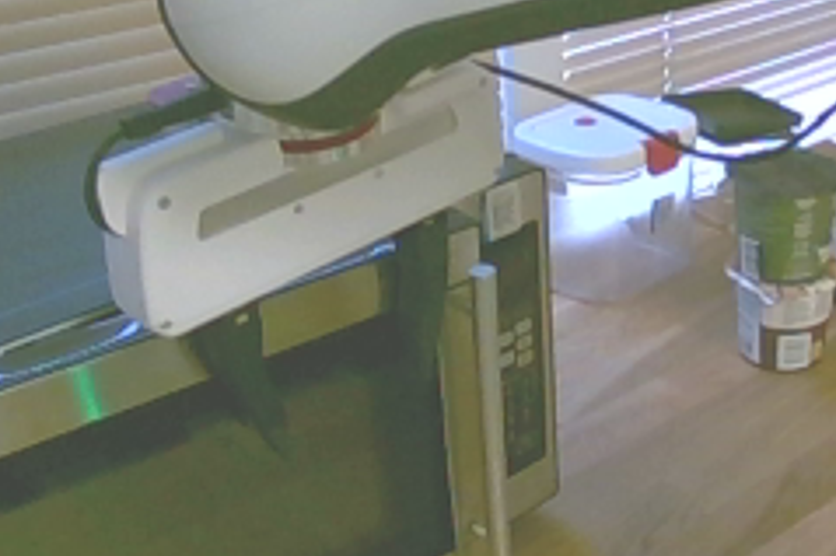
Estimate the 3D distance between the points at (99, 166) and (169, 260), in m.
0.048
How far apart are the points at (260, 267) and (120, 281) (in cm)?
5.8
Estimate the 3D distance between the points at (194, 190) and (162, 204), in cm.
1.4
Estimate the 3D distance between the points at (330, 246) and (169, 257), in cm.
8.1
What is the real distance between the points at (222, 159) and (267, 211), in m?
0.036
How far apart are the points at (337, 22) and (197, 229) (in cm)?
19.1
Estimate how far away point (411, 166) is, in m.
0.654
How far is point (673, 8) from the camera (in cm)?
39.6
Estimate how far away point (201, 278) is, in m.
0.590
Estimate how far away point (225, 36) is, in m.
0.438
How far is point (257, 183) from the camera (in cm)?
59.6
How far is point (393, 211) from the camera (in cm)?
65.6
